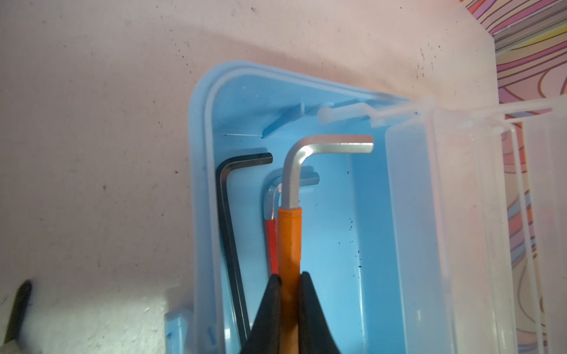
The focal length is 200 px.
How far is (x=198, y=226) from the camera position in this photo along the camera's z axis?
0.069 metres

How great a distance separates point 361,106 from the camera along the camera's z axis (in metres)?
0.109

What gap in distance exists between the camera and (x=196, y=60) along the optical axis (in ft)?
0.452

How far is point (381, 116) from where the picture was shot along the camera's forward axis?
108 mm

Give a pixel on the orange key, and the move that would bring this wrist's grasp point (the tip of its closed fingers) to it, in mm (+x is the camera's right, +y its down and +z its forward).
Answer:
(289, 238), offset (3, -24, -6)

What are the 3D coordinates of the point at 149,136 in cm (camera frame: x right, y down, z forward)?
(-8.3, -2.2, 12.1)

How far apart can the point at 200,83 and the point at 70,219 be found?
10.1 centimetres

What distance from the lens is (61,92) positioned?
104 millimetres

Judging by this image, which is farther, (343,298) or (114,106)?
(343,298)

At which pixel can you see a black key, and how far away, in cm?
(228, 229), 13.6 cm

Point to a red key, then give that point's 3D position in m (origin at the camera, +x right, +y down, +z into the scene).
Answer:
(270, 242), at (-0.011, 0.047, 0.147)

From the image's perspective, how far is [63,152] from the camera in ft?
0.338

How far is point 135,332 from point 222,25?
0.195 meters

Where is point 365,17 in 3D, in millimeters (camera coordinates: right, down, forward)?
(93, -171, 231)

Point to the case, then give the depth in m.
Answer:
(203, 184), 0.069 m

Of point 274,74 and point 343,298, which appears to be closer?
point 274,74

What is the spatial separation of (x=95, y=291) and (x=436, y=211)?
17.6 centimetres

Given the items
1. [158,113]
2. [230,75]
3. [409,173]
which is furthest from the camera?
[158,113]

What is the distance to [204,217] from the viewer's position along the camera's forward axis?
0.227 feet

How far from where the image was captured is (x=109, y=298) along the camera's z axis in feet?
0.354

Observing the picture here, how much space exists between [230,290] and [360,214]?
13.2 centimetres
